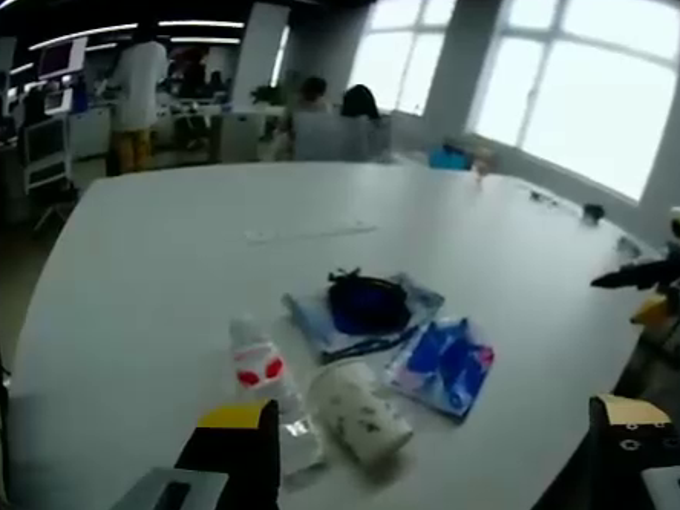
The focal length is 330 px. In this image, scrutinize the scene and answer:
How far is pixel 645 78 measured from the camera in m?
1.31

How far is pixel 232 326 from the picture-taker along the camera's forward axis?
34.0cm

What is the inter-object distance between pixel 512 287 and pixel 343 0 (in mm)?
5525

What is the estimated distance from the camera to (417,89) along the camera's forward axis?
3.27m

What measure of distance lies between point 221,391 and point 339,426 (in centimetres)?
13.8

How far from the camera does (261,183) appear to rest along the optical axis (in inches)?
36.22

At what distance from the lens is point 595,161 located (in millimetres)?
1834

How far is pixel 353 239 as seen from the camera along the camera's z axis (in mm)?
663

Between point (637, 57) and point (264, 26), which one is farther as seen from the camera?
point (264, 26)

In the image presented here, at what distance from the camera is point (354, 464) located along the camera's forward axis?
25.0cm

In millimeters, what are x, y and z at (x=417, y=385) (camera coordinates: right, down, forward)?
(78, 140, 323)

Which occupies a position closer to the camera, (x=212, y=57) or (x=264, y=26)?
(x=264, y=26)

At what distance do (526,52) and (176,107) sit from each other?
129.68 inches

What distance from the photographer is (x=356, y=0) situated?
396.6 centimetres

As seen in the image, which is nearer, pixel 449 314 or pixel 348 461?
pixel 348 461

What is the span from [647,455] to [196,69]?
20.278 feet

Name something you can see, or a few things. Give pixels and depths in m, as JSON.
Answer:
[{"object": "white table", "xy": [179, 270], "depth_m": 0.489}]

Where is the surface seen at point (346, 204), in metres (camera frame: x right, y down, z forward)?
(0.016, -0.131, 0.843)
